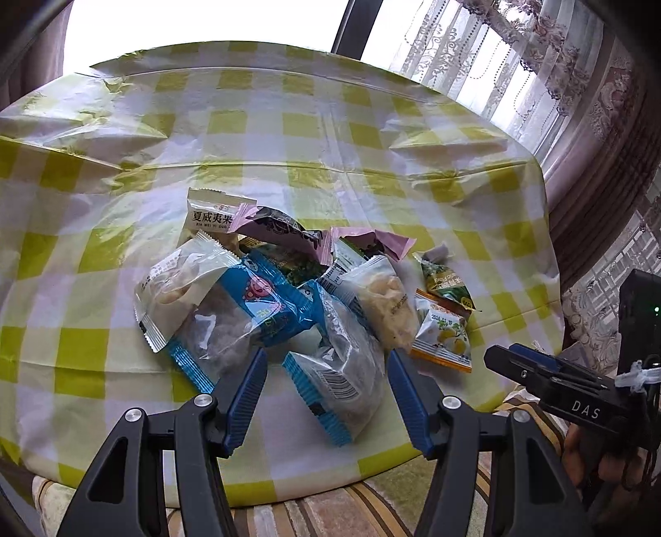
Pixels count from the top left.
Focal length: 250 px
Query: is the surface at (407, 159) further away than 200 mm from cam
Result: Yes.
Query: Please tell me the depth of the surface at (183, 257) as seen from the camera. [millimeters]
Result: 162 mm.
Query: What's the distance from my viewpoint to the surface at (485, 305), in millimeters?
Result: 260 mm.
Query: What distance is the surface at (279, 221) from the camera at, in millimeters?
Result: 184 mm.
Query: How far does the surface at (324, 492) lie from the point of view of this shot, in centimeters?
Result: 12.6 cm.
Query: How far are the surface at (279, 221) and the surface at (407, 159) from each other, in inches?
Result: 12.0 in.
